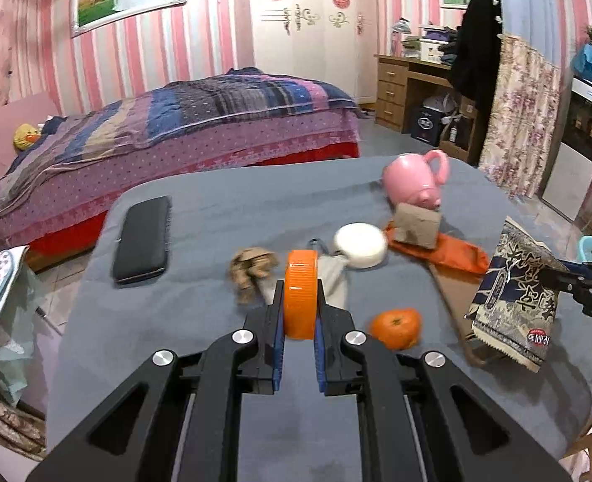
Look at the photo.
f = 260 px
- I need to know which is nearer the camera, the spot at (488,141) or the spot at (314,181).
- the spot at (314,181)
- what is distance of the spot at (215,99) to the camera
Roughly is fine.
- ~97 cm
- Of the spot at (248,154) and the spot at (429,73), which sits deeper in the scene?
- the spot at (429,73)
